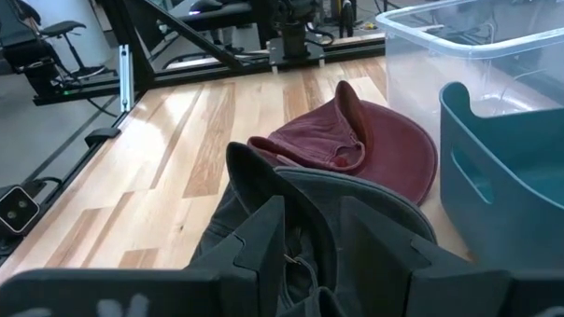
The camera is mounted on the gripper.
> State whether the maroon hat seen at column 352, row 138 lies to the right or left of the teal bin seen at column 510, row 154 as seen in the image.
Left
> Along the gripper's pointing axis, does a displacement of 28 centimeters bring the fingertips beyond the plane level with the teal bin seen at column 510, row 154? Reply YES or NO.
YES
